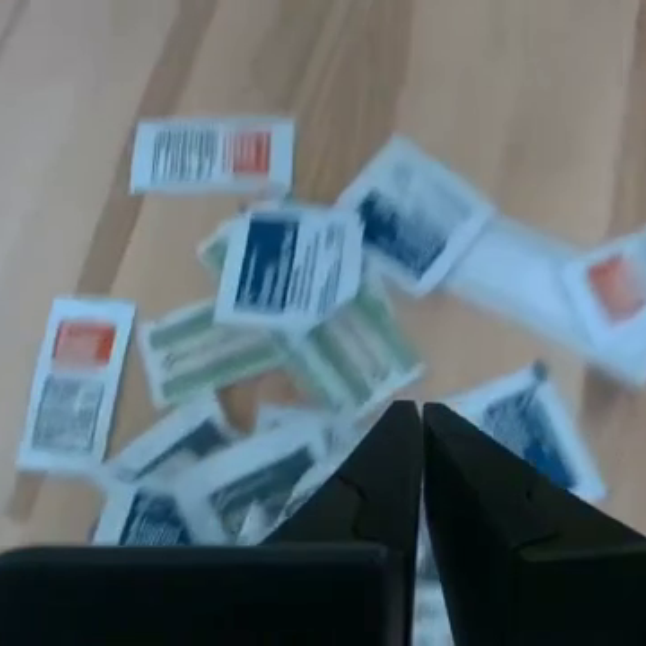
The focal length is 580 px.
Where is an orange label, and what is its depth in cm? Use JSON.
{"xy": [83, 347], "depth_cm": 21.2}
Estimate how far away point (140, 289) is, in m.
0.218
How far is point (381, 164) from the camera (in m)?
0.229
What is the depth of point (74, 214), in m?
0.226
